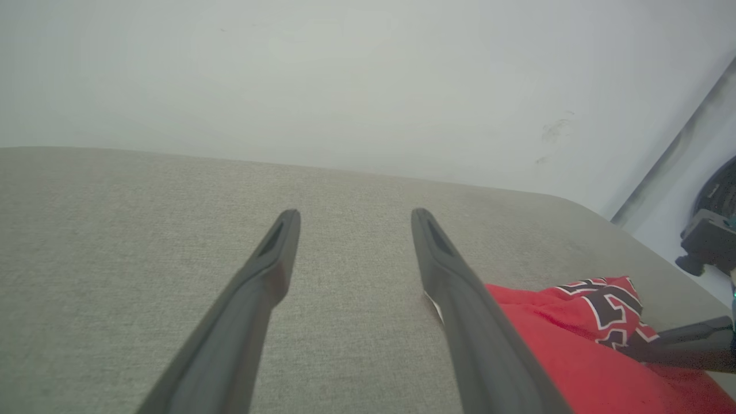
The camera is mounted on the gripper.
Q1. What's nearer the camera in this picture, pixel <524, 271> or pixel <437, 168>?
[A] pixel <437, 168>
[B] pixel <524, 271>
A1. [B] pixel <524, 271>

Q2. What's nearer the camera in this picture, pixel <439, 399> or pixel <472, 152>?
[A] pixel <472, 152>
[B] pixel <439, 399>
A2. [B] pixel <439, 399>

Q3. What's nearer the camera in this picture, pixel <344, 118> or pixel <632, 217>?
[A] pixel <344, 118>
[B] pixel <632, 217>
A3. [A] pixel <344, 118>

